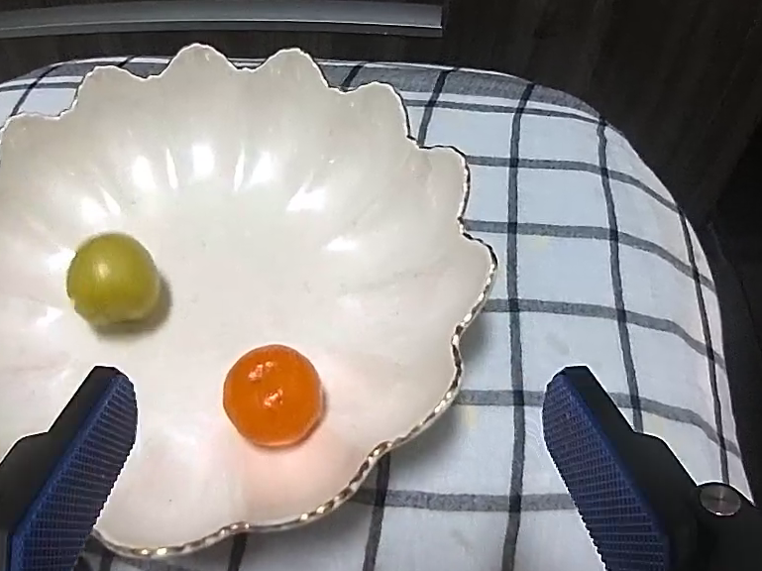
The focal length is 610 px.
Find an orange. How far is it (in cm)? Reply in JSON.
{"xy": [272, 397], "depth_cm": 25.0}
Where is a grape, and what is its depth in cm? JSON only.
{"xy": [112, 277], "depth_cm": 27.7}
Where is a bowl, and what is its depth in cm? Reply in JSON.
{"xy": [15, 213], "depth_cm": 32.1}
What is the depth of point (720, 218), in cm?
70.2
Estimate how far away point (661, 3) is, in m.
0.557
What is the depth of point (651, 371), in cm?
28.4
